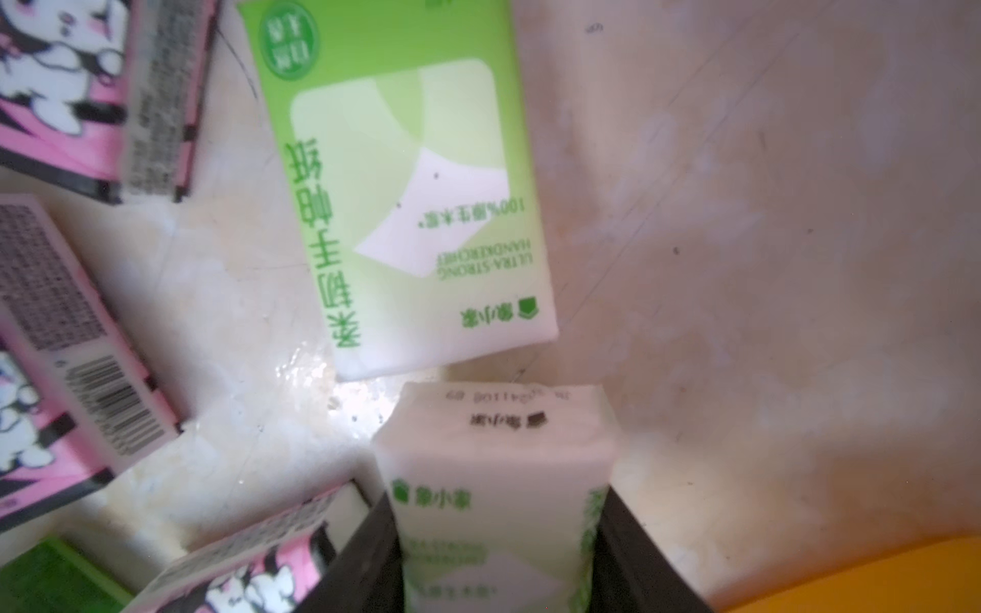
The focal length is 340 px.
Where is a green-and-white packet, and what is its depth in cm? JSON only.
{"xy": [495, 458], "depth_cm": 6.6}
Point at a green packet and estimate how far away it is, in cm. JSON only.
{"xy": [390, 79], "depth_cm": 6.2}
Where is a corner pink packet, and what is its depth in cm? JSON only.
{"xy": [87, 416], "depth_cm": 8.5}
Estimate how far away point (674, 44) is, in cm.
8.5
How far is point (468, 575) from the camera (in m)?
0.073
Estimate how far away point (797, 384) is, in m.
0.104
